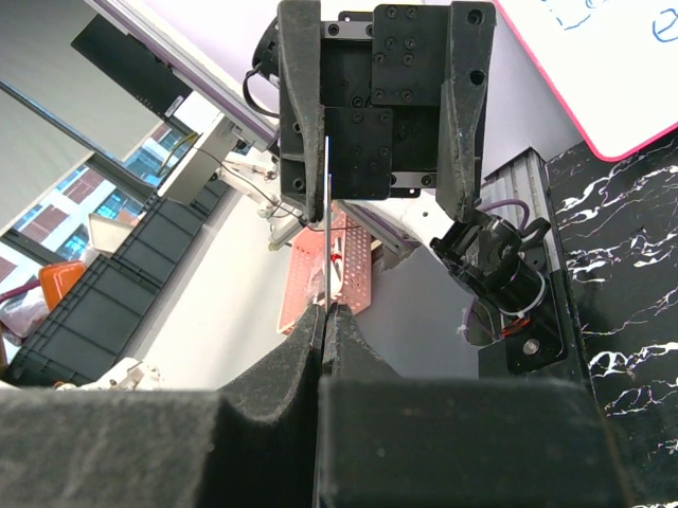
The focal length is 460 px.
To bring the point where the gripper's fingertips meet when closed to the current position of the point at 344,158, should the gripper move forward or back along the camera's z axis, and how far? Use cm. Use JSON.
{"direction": "forward", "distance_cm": 10.2}

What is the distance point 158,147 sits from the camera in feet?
10.528

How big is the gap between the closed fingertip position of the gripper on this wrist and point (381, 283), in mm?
766

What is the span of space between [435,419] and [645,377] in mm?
460

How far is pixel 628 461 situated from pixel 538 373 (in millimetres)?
134

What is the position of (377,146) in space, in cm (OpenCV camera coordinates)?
(2.1, -5.8, 24.9)

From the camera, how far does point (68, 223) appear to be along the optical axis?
263.6 centimetres

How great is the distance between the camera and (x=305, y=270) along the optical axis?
104.6cm

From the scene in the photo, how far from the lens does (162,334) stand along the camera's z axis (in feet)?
7.497

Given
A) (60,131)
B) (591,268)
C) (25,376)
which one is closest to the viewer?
(591,268)

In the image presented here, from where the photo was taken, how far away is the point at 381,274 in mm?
930

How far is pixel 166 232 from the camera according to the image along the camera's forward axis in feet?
8.473

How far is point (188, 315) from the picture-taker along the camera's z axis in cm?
241.7

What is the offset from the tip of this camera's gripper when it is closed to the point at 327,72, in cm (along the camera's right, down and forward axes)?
(-0.2, -11.5, 9.3)

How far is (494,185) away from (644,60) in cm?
30.1

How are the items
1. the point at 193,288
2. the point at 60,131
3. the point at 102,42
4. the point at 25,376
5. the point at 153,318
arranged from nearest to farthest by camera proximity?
1. the point at 102,42
2. the point at 25,376
3. the point at 153,318
4. the point at 193,288
5. the point at 60,131

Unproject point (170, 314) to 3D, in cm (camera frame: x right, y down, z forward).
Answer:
(-86.2, 31.1, 236.2)

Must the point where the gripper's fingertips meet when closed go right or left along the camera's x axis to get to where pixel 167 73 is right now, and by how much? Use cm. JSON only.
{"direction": "left", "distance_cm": 33.7}

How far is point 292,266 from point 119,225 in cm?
172.2

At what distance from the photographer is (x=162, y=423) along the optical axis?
0.104ft

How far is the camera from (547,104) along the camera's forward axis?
2.286 ft

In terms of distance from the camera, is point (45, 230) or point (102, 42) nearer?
point (102, 42)

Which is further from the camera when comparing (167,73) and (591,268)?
(167,73)

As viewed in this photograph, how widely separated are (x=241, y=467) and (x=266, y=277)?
2.637 metres

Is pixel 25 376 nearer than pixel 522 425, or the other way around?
pixel 522 425

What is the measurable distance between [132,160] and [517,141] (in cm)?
285.2

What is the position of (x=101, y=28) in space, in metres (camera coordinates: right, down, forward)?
(-0.446, -0.424, 0.869)
